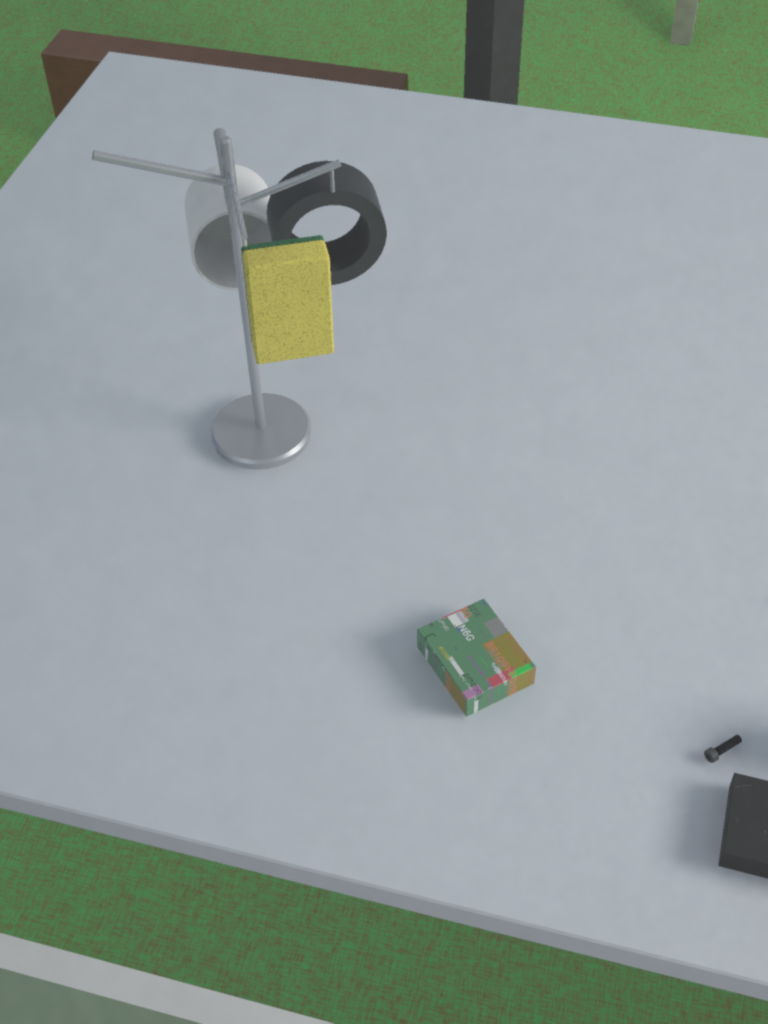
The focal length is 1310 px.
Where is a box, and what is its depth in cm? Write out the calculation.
Location: (475, 657)
Opposite edges: (447, 615), (504, 697)
Size in the image = √((504 - 447)² + (697 - 615)²) = 100 px
Actual size ≈ 9.2 cm
Depth = focal length · actual size / size in the image = 1310 · 9.2 / 100 = 120.5 cm
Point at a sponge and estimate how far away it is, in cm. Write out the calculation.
Location: (289, 298)
Opposite edges: (247, 304), (330, 295)
Size in the image = √((330 - 247)² + (304 - 295)²) = 83 px
Actual size ≈ 7.0 cm
Depth = focal length · actual size / size in the image = 1310 · 7.0 / 83 = 110.5 cm
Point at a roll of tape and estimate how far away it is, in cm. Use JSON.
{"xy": [347, 193], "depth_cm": 119.0}
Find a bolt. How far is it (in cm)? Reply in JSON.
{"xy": [721, 749], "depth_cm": 112.2}
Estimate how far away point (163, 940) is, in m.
2.01
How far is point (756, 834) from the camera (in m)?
1.05
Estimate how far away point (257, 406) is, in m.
1.36
